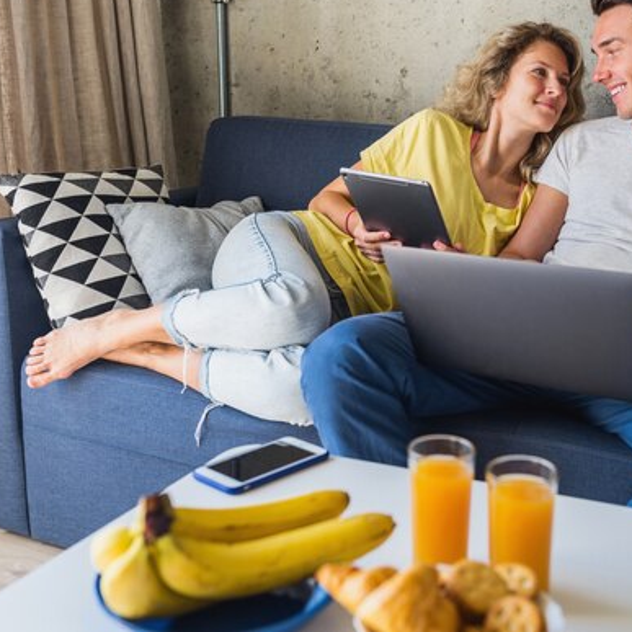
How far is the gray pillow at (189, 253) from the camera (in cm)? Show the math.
Edges: (110, 215), (263, 207)
True span ≈ 33.8 cm
Apparent span = sqrt((263 - 110)^2 + (215 - 207)^2) = 153 px
Focal length ≈ 930 px
Distance = focal length * true span / apparent span = 930 * 33.8 / 153 = 205.5 cm
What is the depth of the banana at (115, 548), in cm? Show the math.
Edges: (94, 568), (138, 531)
True span ≈ 5.0 cm
Apparent span = sqrt((138 - 94)^2 + (568 - 531)^2) = 57 px
Distance = focal length * true span / apparent span = 930 * 5.0 / 57 = 81.6 cm
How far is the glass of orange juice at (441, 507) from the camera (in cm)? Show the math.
Edges: (441, 434), (441, 564)
True span ≈ 12.6 cm
Apparent span = 564 - 434 = 130 px
Distance = focal length * true span / apparent span = 930 * 12.6 / 130 = 90.1 cm
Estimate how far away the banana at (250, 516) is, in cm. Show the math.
Edges: (172, 529), (346, 508)
True span ≈ 16.1 cm
Apparent span = sqrt((346 - 172)^2 + (529 - 508)^2) = 175 px
Distance = focal length * true span / apparent span = 930 * 16.1 / 175 = 85.6 cm
